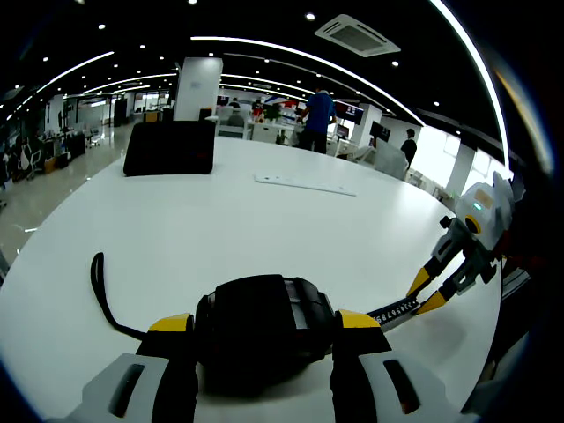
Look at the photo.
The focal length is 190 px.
A string stretched from pixel (x=161, y=265) to the black tape measure case at (x=262, y=323) would measure 6.3 in.
Between pixel (x=400, y=211) and pixel (x=379, y=291), the distance is 17.0 in.
Out of pixel (x=125, y=313) and the black tape measure case at (x=262, y=323), closest to the camera is the black tape measure case at (x=262, y=323).
